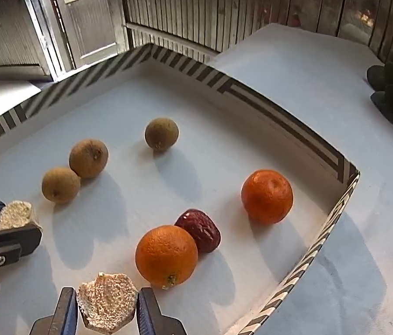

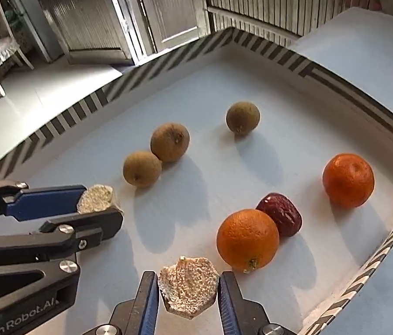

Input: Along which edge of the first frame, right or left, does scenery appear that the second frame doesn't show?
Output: Right.
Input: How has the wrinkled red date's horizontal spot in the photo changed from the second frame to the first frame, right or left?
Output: Left.
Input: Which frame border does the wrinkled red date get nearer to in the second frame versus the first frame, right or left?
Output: Right.
